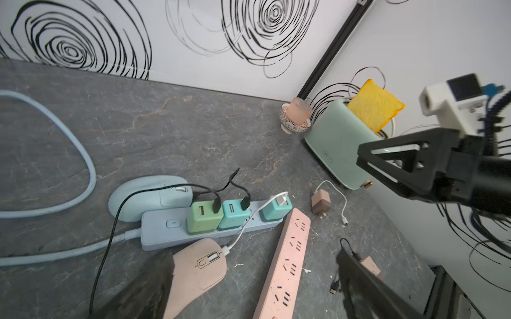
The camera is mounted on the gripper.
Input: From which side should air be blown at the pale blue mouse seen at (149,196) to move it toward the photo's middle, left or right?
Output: left
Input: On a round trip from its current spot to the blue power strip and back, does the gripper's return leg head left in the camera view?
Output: no
